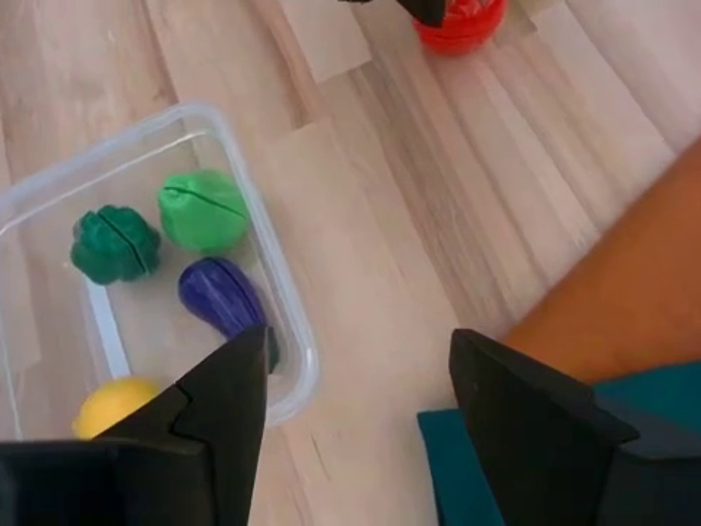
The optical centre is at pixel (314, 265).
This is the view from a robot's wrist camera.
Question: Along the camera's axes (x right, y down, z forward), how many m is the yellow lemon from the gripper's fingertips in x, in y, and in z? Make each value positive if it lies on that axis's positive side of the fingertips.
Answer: [-0.107, 0.047, 0.137]

